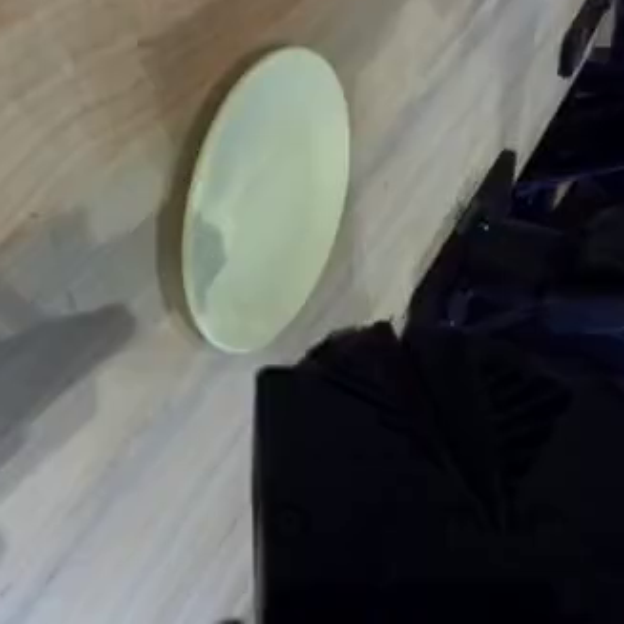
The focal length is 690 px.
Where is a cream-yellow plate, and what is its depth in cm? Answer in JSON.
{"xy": [271, 172], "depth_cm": 26.6}
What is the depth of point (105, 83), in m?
0.18
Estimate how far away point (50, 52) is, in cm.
16.5
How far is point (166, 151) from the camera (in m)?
0.21
